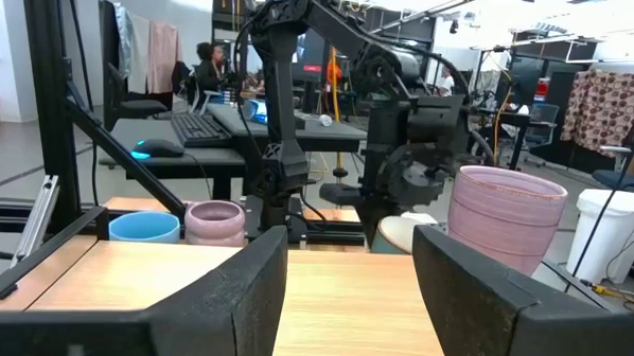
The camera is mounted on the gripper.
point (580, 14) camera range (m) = 4.35
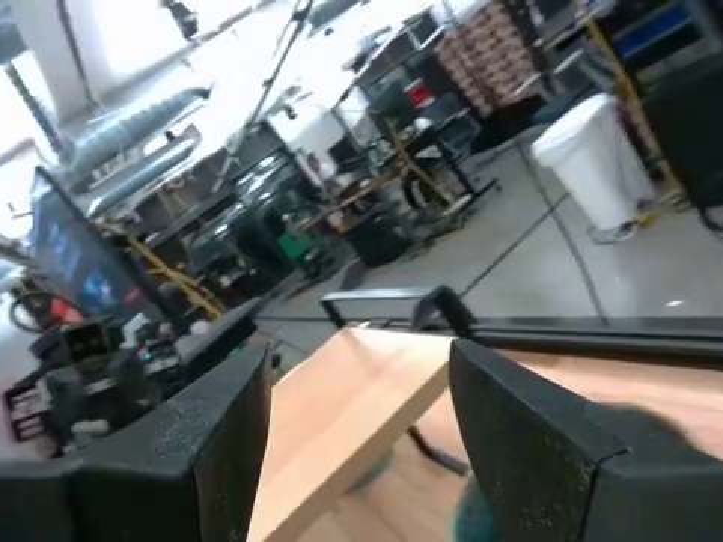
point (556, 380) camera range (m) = 0.45
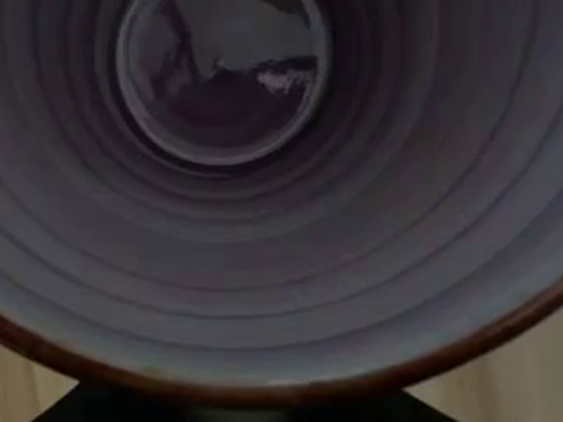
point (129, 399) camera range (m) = 0.06
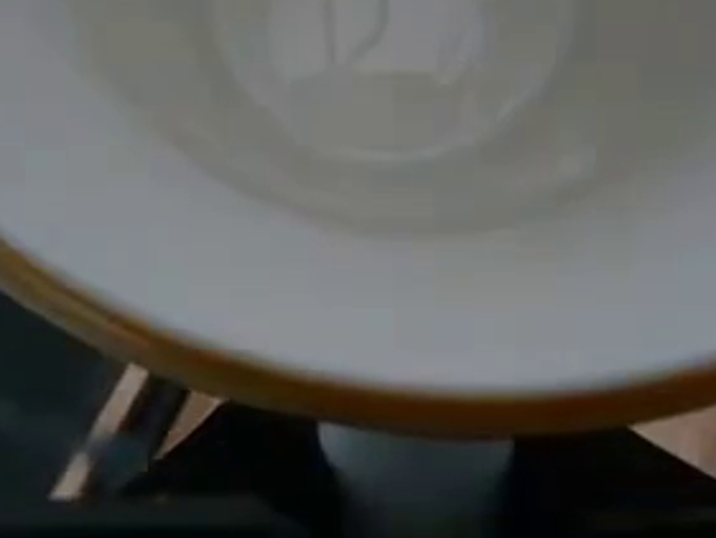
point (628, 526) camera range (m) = 0.05
